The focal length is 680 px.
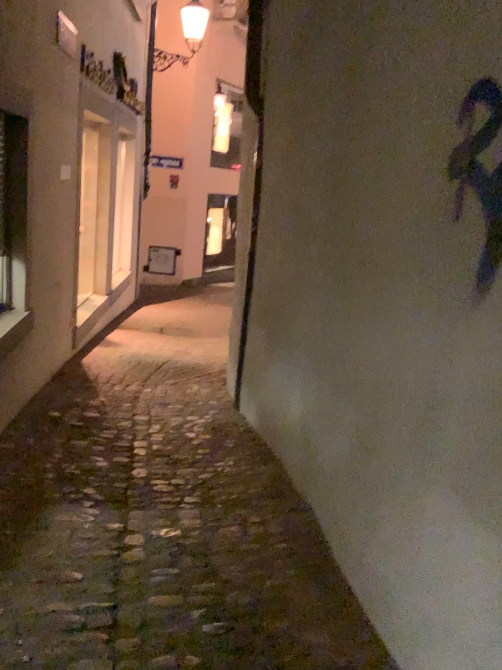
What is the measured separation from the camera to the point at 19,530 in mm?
2701

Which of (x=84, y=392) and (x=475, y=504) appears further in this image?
(x=84, y=392)

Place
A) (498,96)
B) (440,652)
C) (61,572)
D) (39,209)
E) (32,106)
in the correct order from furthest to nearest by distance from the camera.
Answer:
(39,209) → (32,106) → (61,572) → (440,652) → (498,96)

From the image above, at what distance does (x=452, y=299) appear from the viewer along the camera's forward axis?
1.95 m

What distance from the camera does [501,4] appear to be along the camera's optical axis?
5.68 feet

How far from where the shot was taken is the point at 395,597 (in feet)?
7.11

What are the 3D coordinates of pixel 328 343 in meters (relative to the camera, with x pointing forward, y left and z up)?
(3.10, -0.35, -0.04)

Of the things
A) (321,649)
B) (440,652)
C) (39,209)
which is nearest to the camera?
(440,652)

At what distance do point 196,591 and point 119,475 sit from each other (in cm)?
112

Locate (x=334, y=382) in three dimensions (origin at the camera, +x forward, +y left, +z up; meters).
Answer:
(2.97, -0.36, -0.21)

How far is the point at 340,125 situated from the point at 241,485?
5.83 feet

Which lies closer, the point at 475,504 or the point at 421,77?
the point at 475,504

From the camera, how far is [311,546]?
2.76 m

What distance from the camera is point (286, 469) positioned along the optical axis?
3.64 metres

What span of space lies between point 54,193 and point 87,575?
2920 millimetres

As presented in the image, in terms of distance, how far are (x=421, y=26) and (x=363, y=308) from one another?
1.03m

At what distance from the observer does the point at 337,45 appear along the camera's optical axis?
2.97 meters

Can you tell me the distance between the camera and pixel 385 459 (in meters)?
2.35

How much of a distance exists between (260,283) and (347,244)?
1.75m

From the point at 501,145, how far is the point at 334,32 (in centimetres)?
158

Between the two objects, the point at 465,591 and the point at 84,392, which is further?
the point at 84,392

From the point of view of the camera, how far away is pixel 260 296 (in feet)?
15.1

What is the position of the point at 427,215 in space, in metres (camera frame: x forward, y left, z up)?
(2.13, -0.56, 0.38)
